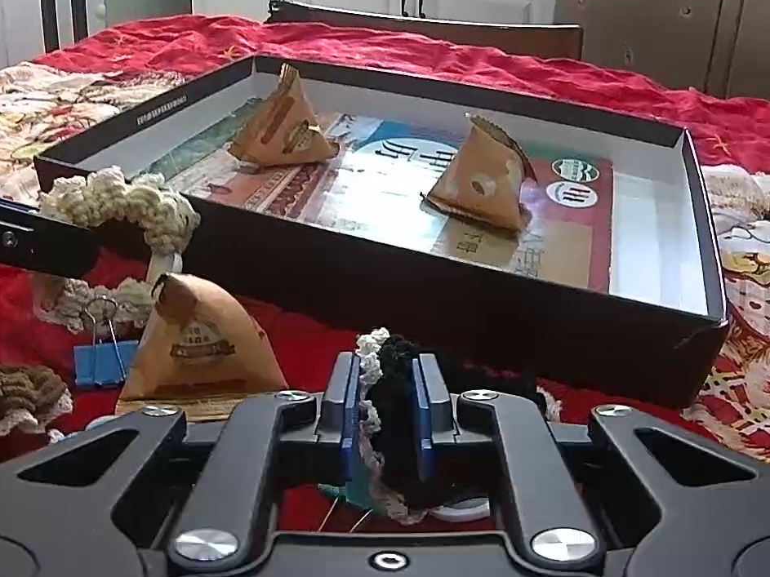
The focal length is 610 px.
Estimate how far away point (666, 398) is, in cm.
19.7
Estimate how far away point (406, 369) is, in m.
0.126
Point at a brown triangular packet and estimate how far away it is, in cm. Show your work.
Location: (279, 135)
Edges: (258, 108), (331, 157)
Span in pixels = √((331 - 258)² + (157 - 108)²) = 88 px
Physical span ≈ 5.1 cm
Distance = focal length · physical span / span in pixels = 610 · 5.1 / 88 = 35.4 cm
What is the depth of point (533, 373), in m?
0.213
